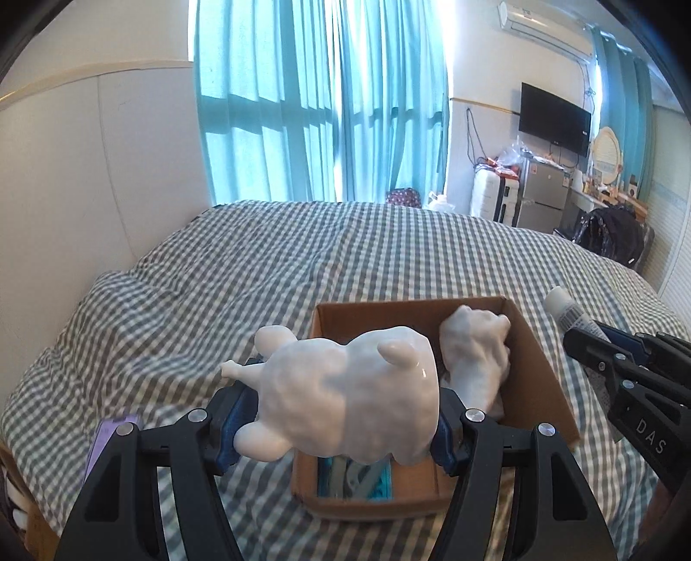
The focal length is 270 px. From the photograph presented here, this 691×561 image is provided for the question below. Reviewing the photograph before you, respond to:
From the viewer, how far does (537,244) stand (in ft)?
1.540

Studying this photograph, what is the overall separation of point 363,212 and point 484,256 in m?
0.296

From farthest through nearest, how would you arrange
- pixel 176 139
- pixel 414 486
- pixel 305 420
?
pixel 176 139 → pixel 414 486 → pixel 305 420

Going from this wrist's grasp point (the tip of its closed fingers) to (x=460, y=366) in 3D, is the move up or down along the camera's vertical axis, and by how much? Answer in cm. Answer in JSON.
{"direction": "down", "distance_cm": 3.3}

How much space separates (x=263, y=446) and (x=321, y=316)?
0.196m

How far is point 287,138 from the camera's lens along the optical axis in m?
1.200

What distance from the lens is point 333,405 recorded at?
3.00 inches

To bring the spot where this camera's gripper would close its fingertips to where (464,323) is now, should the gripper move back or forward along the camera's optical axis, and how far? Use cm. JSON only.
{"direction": "forward", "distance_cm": 10.4}

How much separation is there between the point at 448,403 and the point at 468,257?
455mm

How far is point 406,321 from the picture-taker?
0.879ft

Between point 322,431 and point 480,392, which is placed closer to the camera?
point 322,431

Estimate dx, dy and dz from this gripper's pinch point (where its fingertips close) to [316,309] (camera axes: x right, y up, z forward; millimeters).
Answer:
(-17, 21, 126)

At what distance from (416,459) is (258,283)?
41.0 cm

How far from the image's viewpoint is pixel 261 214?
64.3 centimetres

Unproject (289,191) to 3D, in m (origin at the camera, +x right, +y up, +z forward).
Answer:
(-0.245, 0.552, 1.333)

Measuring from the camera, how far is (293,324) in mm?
362

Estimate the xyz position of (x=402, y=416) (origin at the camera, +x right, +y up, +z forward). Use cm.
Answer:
(2.1, -3.7, 7.3)

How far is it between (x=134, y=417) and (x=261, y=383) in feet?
0.938

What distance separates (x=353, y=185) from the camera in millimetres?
2196

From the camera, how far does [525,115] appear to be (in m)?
1.272

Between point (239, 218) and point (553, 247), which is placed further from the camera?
point (239, 218)

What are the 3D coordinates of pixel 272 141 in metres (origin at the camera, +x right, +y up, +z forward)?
(-0.295, 0.722, 1.078)

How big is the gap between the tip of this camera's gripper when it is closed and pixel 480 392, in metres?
0.155

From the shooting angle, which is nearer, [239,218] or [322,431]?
[322,431]

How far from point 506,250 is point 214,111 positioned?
100.3 centimetres

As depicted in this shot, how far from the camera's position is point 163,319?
0.371 metres

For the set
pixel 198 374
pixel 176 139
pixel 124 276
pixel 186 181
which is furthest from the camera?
pixel 186 181
